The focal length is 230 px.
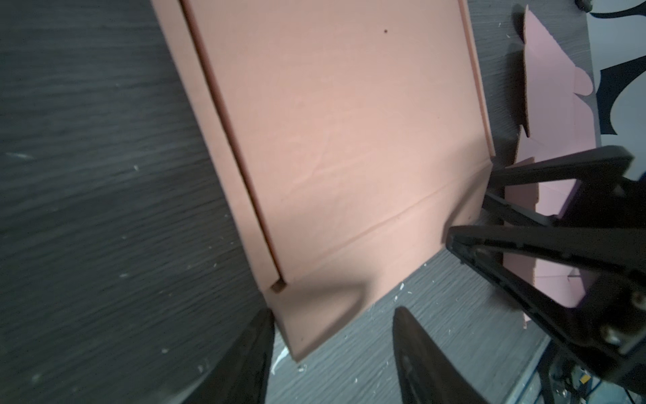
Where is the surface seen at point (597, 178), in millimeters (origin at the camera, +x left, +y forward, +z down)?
(-149, 126, -7)

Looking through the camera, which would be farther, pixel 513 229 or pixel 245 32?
pixel 513 229

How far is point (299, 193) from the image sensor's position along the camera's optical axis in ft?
0.259

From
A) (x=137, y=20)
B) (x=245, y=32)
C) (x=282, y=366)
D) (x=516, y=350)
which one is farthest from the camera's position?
(x=516, y=350)

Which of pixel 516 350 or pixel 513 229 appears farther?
pixel 516 350

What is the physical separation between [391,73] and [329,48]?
31 millimetres

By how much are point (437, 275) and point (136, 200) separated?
0.193 metres

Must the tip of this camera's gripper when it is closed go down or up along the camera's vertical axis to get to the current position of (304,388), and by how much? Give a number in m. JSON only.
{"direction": "down", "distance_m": 0.049}

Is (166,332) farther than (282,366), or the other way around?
(282,366)

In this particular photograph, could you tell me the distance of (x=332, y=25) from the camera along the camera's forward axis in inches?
3.39

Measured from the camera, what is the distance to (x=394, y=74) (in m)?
0.101

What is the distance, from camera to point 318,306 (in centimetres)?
8.7

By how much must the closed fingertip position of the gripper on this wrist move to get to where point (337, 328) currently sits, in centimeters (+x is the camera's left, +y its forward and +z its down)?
(-0.3, 0.3, 0.4)

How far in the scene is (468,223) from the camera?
0.146 metres

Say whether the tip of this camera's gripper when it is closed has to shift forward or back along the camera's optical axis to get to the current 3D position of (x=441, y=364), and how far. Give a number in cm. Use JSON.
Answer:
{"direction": "back", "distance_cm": 3.3}

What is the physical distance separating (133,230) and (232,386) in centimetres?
6.7

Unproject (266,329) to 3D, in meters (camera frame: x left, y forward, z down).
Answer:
(0.026, 0.090, 0.051)

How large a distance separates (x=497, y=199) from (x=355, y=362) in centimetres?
14.0

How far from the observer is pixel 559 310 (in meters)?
0.111

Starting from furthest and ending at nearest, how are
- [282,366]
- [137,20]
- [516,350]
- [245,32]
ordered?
[516,350] → [282,366] → [137,20] → [245,32]

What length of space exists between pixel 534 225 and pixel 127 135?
0.233m

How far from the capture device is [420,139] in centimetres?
11.0

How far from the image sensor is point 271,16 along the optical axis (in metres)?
0.075

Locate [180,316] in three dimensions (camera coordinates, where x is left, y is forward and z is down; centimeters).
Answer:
(6.5, 9.6, 4.9)

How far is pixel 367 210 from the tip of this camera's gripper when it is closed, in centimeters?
4.7

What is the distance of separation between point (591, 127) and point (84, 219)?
0.547m

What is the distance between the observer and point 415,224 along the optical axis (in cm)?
11.1
